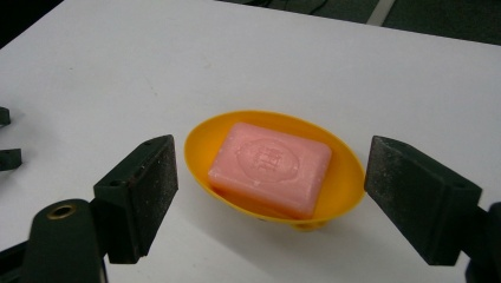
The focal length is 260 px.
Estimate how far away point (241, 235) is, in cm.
20.6
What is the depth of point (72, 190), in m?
0.256
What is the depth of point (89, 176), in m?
0.261
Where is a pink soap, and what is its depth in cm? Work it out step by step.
Position in the image: (269, 164)
Edges: (219, 152), (320, 184)
Size in pixels = √((320 - 219)² + (184 - 152)²) = 106 px
Physical size ≈ 7.2 cm
Depth = focal length × physical size / size in pixels = 260 × 7.2 / 106 = 17.7 cm
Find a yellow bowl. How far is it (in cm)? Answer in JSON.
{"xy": [342, 191], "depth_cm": 16.7}
